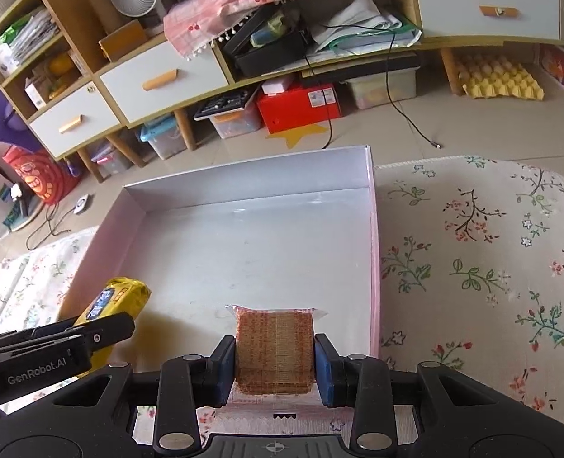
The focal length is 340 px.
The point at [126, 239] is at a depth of 32.5 centimeters.
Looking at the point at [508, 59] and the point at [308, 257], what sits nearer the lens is the point at [308, 257].
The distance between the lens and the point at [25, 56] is 74.5 centimeters.
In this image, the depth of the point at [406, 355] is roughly 18.6 centimeters.
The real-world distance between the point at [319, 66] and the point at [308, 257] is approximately 74.7 centimeters.
